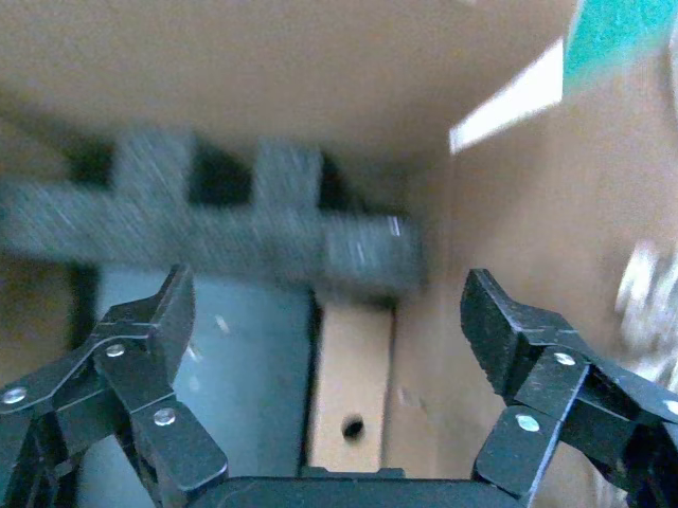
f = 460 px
Camera-to-black foam insert seen at (x=201, y=228) range (centimeters)? -> 27.2 centimetres
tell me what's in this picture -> a black gripper reaches into what looks like a cardboard box holding a notched dark grey foam piece, a flat blue-grey panel and a tan strip, with something clear and shiny off to the right.
Let me know the depth of the spot at (x=279, y=101). Give it in centimeters. -> 25.6 centimetres
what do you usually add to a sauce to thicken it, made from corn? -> cornstarch
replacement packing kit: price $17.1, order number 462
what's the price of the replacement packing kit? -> the replacement packing kit costs $17.1.
Give me the range from the camera to the spot at (x=339, y=458). Give it in centimeters. -> 34.3 centimetres
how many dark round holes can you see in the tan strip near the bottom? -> there is one dark hole in the tan strip.
